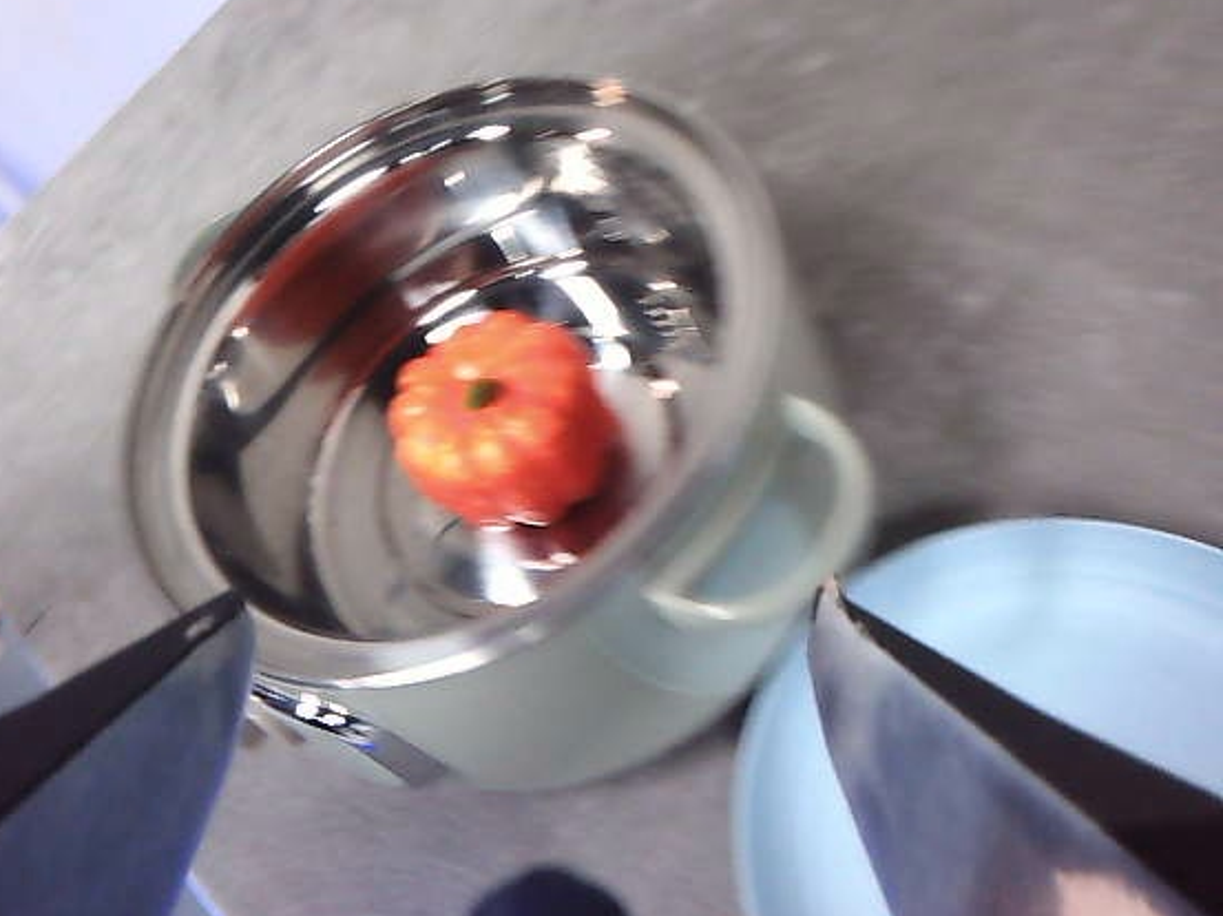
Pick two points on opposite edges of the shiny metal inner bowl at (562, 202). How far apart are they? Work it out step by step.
Real span ~ 22.1 cm
Opposite edges: (136, 444), (776, 277)
Span in pixels = sqrt((776 - 136)**2 + (444 - 277)**2) = 661 px
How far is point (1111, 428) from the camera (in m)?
0.362
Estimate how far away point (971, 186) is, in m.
0.437
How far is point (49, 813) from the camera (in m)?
0.088
